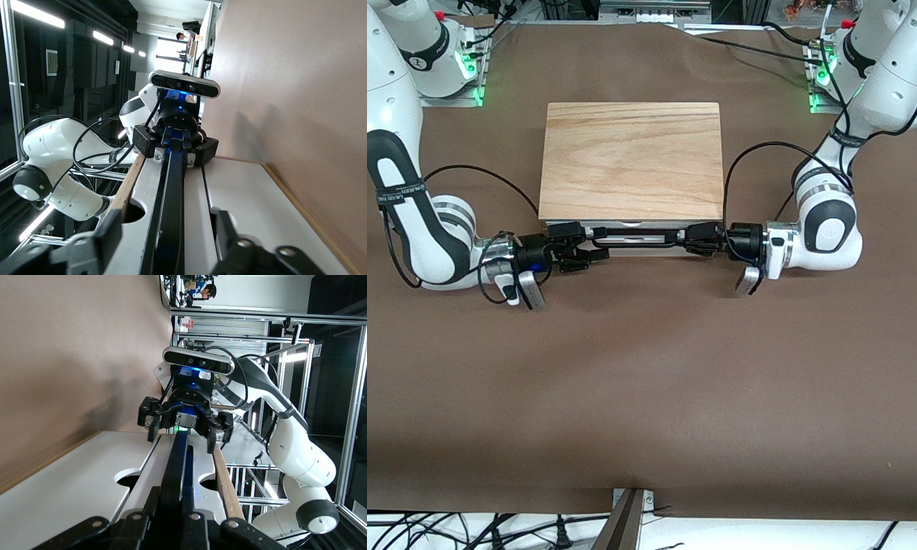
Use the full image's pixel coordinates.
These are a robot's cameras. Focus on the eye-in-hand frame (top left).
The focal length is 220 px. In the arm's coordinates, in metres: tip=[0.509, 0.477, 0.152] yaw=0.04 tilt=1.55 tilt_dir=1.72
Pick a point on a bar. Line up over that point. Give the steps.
Bar: pixel (172, 183)
Going straight down, the gripper lands at: (365, 242)
Gap right in the picture ≈ 0.015 m, after correcting for the viewing angle (in raw pixels, the point is left of the landing spot)
Gap up in the picture ≈ 0.029 m
Picture right, in the arm's axes = (cos(yaw), sin(yaw)) = (cos(0.04), sin(0.04)) = (0.999, 0.040)
Picture up, in the arm's axes = (-sin(yaw), cos(yaw)) = (-0.040, 0.999)
Move = gap right × picture right + gap up × picture up = 0.015 × (0.999, 0.040) + 0.029 × (-0.040, 0.999) = (0.014, 0.030) m
Target = tip + move = (0.509, 0.477) + (0.014, 0.030) = (0.523, 0.507) m
Distance to move = √(0.014² + 0.030²) = 0.033 m
Lined up before moving (within 0.02 m)? 0.033 ≥ 0.02, so no
